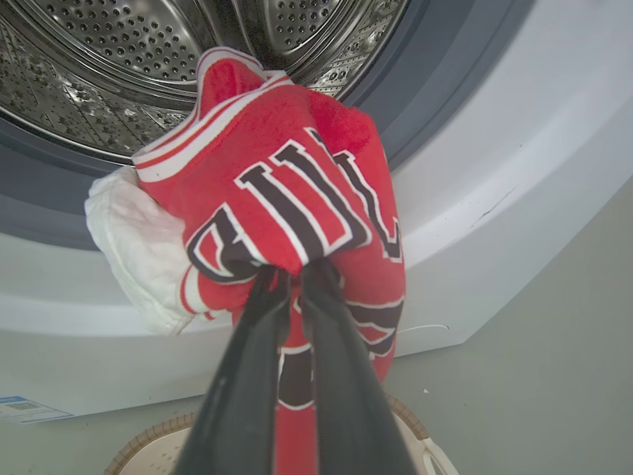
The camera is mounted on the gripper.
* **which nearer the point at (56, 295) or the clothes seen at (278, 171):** The clothes seen at (278, 171).
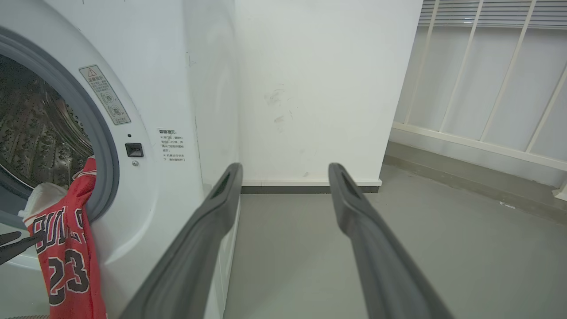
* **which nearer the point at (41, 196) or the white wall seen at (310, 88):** The point at (41, 196).
